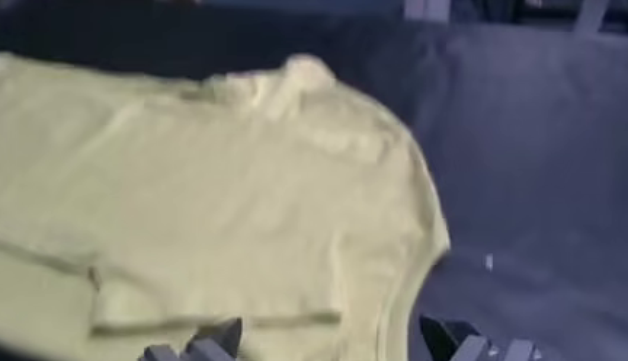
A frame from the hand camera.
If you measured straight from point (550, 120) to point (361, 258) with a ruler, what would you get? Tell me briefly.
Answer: About 0.251 m, straight-line.
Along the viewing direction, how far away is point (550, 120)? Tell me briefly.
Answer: Roughly 0.467 m.
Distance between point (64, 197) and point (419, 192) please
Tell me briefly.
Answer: 0.315 m or so.
